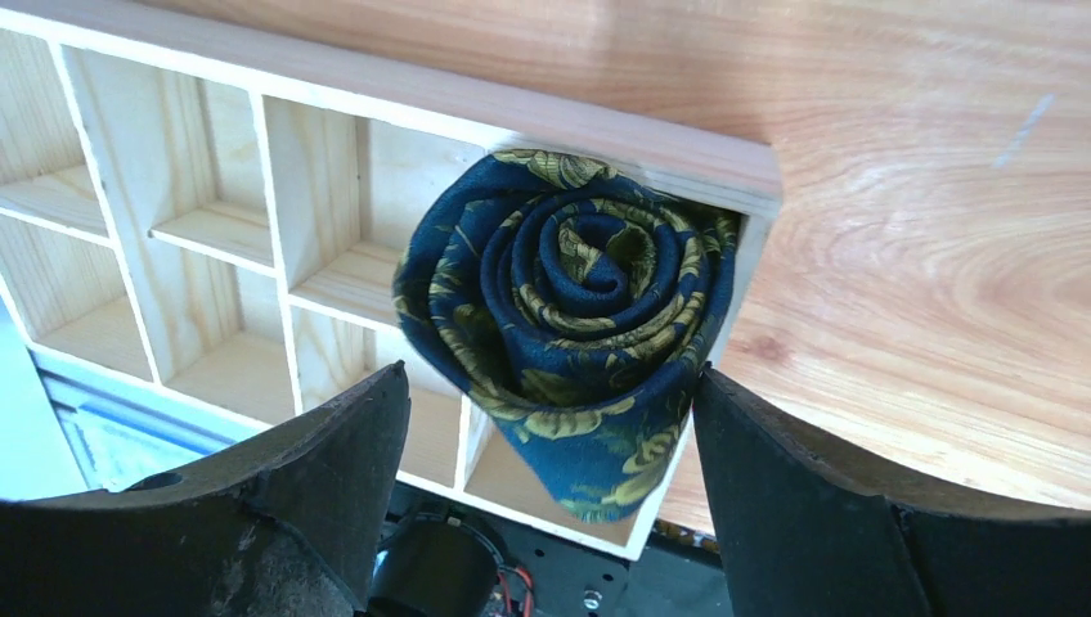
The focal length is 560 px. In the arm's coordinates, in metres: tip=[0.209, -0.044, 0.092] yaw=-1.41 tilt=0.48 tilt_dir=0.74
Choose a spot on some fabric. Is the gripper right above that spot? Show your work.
Fabric: pixel (566, 270)
Going straight down, the gripper lands at: (550, 378)
Error right in the image ~ 0.003 m
Error up in the image ~ 0.029 m
Image right, in the arm's axes = (cos(yaw), sin(yaw)) = (cos(-1.41), sin(-1.41)) = (0.160, -0.987)
Image up, in the arm's axes = (-sin(yaw), cos(yaw)) = (0.987, 0.160)
Move = error right * image right + error up * image up = 0.003 * (0.160, -0.987) + 0.029 * (0.987, 0.160) = (0.029, 0.002) m
Goal = tip + move = (0.209, -0.044) + (0.029, 0.002) = (0.238, -0.042) m
Length of the move = sqrt(0.029**2 + 0.002**2) = 0.029 m
Lined up (within 0.02 m)? 0.029 >= 0.02, so no
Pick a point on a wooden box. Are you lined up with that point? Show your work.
Wooden box: pixel (233, 160)
Going straight down, the gripper lands at: (550, 378)
Error right in the image ~ -0.170 m
Error up in the image ~ 0.027 m
Image right, in the arm's axes = (cos(yaw), sin(yaw)) = (cos(-1.41), sin(-1.41)) = (0.160, -0.987)
Image up, in the arm's axes = (-sin(yaw), cos(yaw)) = (0.987, 0.160)
Move = error right * image right + error up * image up = -0.170 * (0.160, -0.987) + 0.027 * (0.987, 0.160) = (-0.001, 0.172) m
Goal = tip + move = (0.209, -0.044) + (-0.001, 0.172) = (0.208, 0.128) m
Length of the move = sqrt((-0.001)**2 + 0.172**2) = 0.172 m
Lined up (within 0.02 m)? 0.172 >= 0.02, so no
